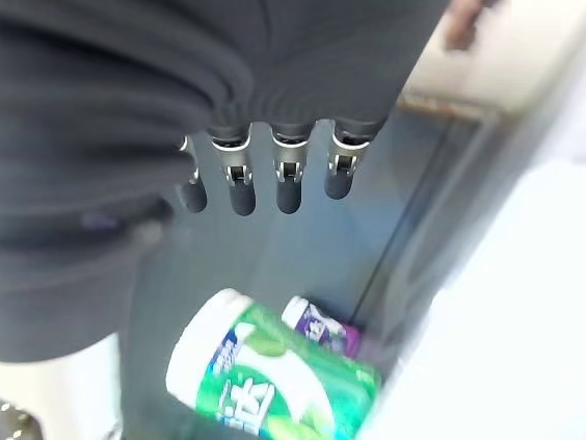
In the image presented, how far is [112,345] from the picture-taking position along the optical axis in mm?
62

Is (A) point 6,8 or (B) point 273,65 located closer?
(A) point 6,8

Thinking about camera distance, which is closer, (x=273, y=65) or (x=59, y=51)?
(x=59, y=51)

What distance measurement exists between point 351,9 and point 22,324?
7.2 centimetres

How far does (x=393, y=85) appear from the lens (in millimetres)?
76

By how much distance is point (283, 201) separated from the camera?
0.572 feet

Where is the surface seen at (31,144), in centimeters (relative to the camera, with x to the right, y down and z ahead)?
(-3.4, -1.0, 4.2)

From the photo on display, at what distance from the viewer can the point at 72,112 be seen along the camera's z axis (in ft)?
0.14

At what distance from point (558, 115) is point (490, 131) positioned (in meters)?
0.03

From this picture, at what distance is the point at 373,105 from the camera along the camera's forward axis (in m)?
0.08

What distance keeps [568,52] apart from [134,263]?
178mm

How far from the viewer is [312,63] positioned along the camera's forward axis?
66 millimetres

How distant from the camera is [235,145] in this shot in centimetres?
13.9

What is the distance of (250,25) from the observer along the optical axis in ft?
0.17

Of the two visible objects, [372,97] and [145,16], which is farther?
[372,97]

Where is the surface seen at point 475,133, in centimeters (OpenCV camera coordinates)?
(9.1, -4.3, 17.2)

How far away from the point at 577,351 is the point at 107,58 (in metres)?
0.14

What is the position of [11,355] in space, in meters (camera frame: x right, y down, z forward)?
(-0.046, 0.022, 0.050)

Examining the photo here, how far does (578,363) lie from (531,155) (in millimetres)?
99

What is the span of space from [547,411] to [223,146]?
0.15 metres

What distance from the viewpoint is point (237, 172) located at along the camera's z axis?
0.16 metres
